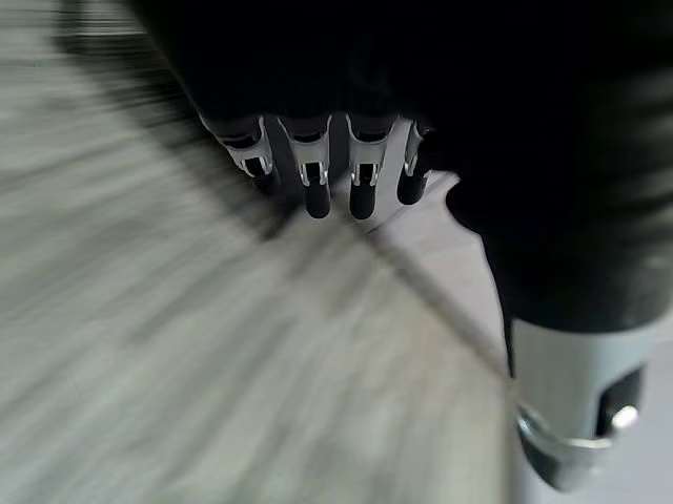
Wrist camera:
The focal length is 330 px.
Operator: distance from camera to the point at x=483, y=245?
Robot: About 7.3 centimeters.
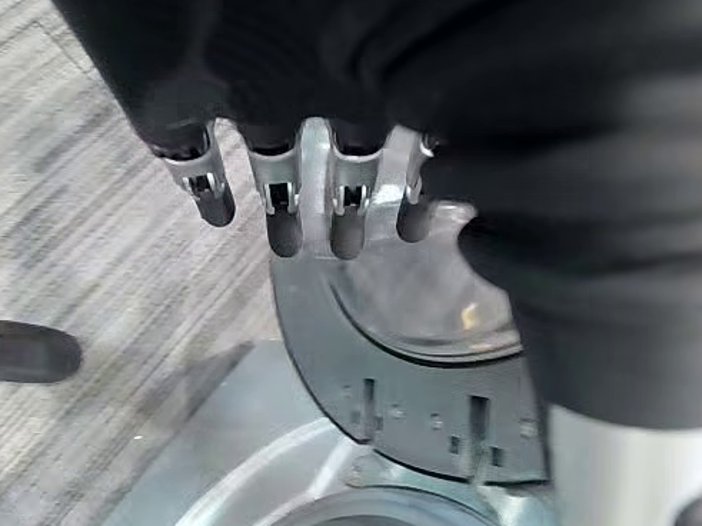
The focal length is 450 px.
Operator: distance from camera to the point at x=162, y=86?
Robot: About 7.8 centimeters.
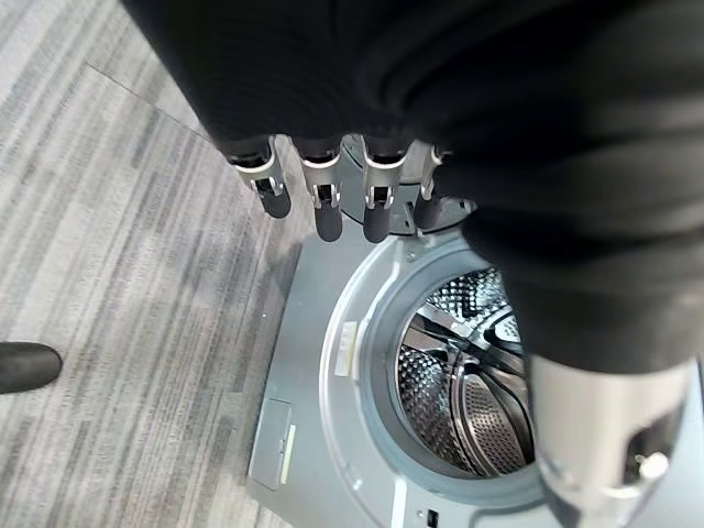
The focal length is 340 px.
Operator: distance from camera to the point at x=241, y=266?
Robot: About 70.4 centimeters.
